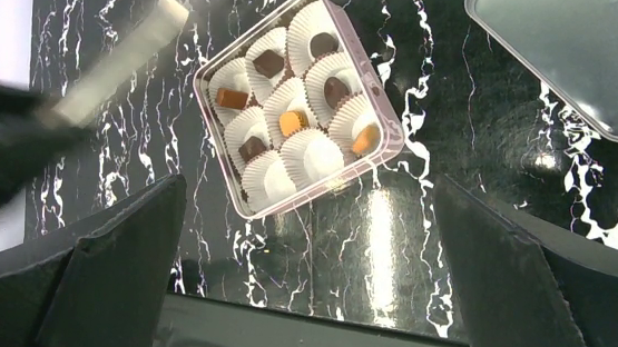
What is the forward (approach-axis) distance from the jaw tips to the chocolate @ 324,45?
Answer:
Roughly 27.9 cm.
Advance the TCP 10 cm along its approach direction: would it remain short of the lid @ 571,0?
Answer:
Yes.
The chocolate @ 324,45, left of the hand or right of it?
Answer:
Right.
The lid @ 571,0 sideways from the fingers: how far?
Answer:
Right 22.0 cm.
